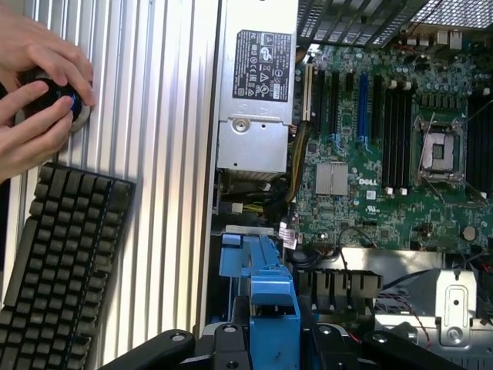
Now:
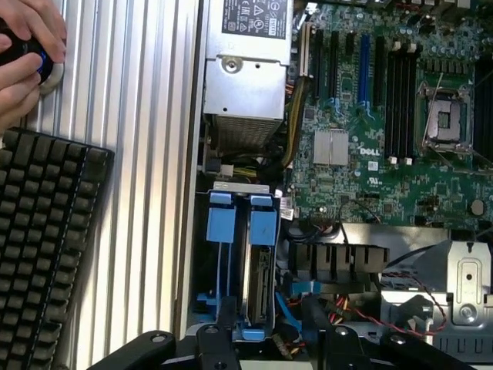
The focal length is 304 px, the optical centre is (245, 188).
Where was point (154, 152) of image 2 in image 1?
[171, 182]
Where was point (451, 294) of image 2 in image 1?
[439, 317]
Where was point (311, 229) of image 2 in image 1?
[313, 254]
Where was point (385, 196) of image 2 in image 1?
[382, 223]
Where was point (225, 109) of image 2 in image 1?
[235, 164]
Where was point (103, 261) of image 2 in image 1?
[126, 281]
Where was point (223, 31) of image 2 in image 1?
[234, 96]
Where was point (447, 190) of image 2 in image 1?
[440, 217]
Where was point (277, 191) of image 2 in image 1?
[282, 224]
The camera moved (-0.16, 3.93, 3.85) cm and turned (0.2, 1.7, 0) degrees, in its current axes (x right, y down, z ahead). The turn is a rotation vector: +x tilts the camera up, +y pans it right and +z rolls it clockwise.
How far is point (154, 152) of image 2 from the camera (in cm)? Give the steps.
Match in image 1: (171, 182)
Lens distortion: small
With the camera's turn undone = (171, 182) rotated by (-0.2, -1.7, 0) degrees = (161, 183)
Shift in y = 183 - 152 = 31 px
Pixels from centre = 183 - 188 = -5 px
Depth = (focal length * move down - pixels from centre * move ahead) / shift = (304 * 3.93 - (-5) * 3.85) / 31 = (1194.72 - (-19.25)) / 31 = 1213.97 / 31 = 39.2 cm
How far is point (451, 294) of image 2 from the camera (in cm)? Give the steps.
Match in image 1: (439, 317)
Lens distortion: small
With the camera's turn undone = (439, 317) rotated by (-0.2, -1.7, 0) degrees = (427, 316)
Shift in x = 427 - 451 = -24 px
Pixels from centre = 427 - 245 = 182 px
Depth = (focal length * move right - pixels from centre * move ahead) / shift = (304 * (-0.16) - 182 * 3.85) / (-24) = (-48.64 - 700.7) / (-24) = -749.34 / (-24) = 31.2 cm
